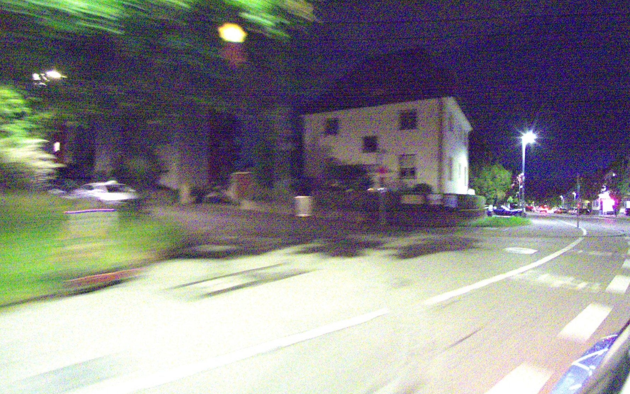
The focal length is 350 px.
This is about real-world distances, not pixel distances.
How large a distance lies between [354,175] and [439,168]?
514 cm

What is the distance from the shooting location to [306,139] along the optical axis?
25011 mm

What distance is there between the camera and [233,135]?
3889 cm

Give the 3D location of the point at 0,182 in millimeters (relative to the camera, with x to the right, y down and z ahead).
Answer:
(-13091, -597, 14104)

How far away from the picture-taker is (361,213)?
1785cm

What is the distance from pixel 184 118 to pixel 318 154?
55.0 ft

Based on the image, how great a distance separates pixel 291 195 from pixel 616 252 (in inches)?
563

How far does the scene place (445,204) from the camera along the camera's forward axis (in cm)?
1787

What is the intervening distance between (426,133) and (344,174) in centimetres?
566

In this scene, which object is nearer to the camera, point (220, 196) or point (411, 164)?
point (411, 164)

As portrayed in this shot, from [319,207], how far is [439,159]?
762 cm

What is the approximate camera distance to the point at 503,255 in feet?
29.1

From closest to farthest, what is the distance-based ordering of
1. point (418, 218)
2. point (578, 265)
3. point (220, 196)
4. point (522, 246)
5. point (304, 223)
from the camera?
point (578, 265)
point (522, 246)
point (304, 223)
point (418, 218)
point (220, 196)

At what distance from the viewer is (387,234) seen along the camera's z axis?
1272 centimetres

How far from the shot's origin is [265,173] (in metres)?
22.6

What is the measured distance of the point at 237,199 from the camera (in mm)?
29908

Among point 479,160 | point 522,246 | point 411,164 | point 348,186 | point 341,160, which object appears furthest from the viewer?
point 479,160

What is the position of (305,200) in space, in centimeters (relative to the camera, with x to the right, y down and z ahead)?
(-59, 20, 2153)

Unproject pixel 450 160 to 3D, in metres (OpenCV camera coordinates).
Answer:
(8.65, -2.23, 22.41)

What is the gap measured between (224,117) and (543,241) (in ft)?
107

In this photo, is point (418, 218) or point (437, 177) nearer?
point (418, 218)

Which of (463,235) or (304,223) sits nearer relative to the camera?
(463,235)

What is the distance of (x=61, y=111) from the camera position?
10.2 m
